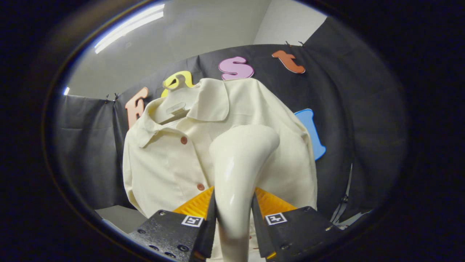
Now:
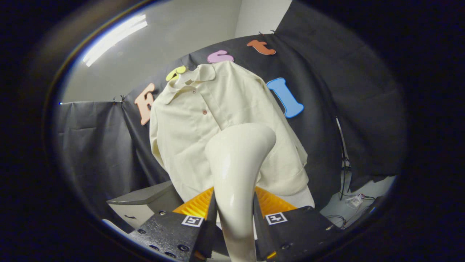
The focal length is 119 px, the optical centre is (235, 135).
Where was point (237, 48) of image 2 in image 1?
[259, 58]
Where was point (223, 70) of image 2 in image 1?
[241, 96]
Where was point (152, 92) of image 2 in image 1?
[143, 99]
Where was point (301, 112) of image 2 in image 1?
[322, 156]
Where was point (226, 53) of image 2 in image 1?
[244, 61]
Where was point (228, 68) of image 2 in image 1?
[251, 94]
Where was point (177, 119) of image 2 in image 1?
[152, 183]
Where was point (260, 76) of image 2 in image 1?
[286, 104]
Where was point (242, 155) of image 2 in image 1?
moved
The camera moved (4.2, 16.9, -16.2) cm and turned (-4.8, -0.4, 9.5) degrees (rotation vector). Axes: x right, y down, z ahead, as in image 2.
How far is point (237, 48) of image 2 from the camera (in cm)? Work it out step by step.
Match in image 1: (259, 58)
Lens distortion: too large to triangulate
Depth: about 70.5 cm
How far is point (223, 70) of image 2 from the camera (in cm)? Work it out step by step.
Match in image 1: (241, 96)
Lens distortion: too large to triangulate
Depth: about 37.6 cm
